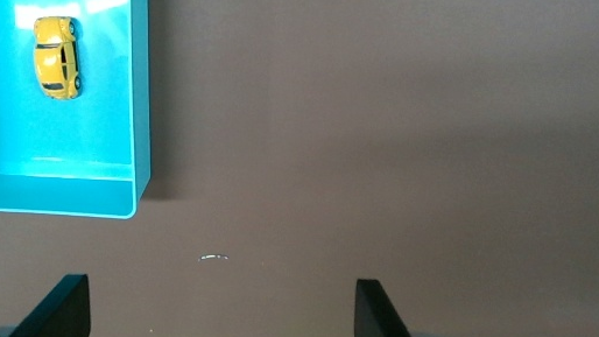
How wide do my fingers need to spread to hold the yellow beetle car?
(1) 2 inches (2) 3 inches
(1)
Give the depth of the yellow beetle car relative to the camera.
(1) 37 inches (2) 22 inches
(2)
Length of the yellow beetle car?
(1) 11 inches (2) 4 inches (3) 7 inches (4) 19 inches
(2)
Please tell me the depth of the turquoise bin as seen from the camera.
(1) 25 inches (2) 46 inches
(1)
